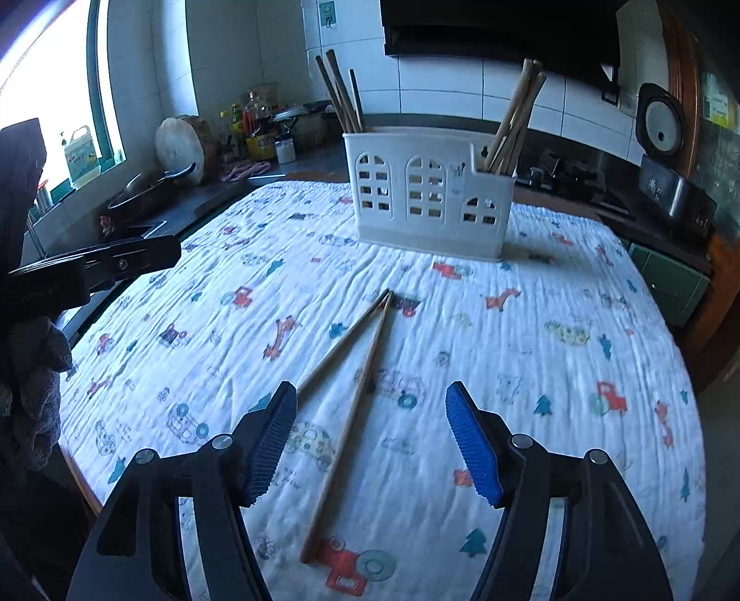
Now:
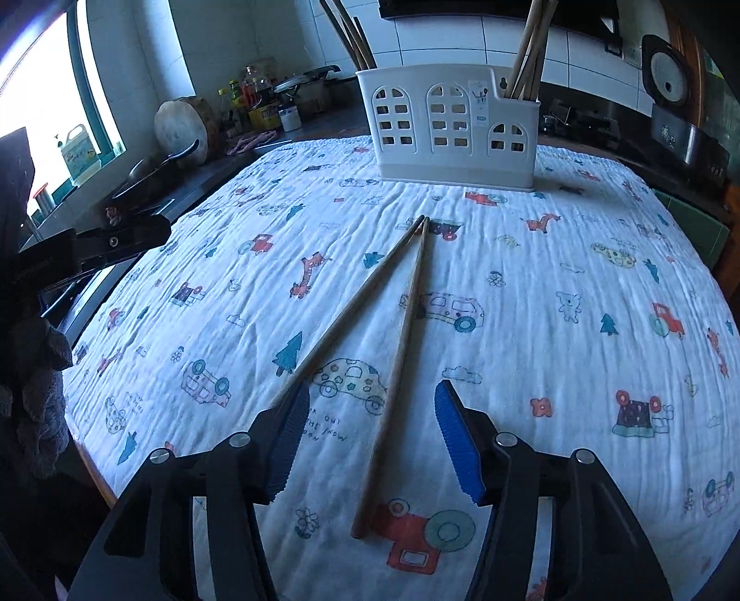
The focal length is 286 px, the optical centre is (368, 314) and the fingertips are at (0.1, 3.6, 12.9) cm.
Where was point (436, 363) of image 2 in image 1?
[378, 434]
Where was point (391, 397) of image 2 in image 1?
[337, 459]
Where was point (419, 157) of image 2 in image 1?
[394, 223]
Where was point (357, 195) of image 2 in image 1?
[334, 257]
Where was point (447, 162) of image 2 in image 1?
[420, 230]
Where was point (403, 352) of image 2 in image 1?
[350, 422]
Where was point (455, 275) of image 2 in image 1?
[407, 353]
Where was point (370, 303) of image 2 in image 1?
[330, 374]
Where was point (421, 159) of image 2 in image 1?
[396, 225]
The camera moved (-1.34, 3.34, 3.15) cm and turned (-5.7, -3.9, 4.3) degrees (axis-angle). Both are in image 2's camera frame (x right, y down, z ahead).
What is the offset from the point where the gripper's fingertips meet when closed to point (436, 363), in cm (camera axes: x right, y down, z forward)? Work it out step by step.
Match in image 1: (378, 434)
Lens distortion: too large to triangulate
Estimated depth ≈ 15.2 cm
Right of the camera = (x − centre x) × depth / focal length = (436 − 368) × 15.2 / 286 = 3.6 cm
Down from the camera = (y − centre y) × depth / focal length = (363 − 314) × 15.2 / 286 = 2.6 cm
From the fingertips = (right, down, depth) − fingertips = (3.6, 2.6, 15.2) − (0.1, 3.6, 12.9) = (3.5, -1.0, 2.3) cm
Between the fingers? no
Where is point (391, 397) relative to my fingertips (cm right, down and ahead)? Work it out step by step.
Match in image 1: (337, 459)
Lens distortion: too large to triangulate
Estimated depth ≈ 14.0 cm
Right of the camera = (x − centre x) × depth / focal length = (391 − 368) × 14.0 / 286 = 1.1 cm
Down from the camera = (y − centre y) × depth / focal length = (397 − 314) × 14.0 / 286 = 4.1 cm
From the fingertips = (right, down, depth) − fingertips = (1.1, 4.1, 14.0) − (0.1, 3.6, 12.9) = (1.0, 0.5, 1.1) cm
Between the fingers? maybe
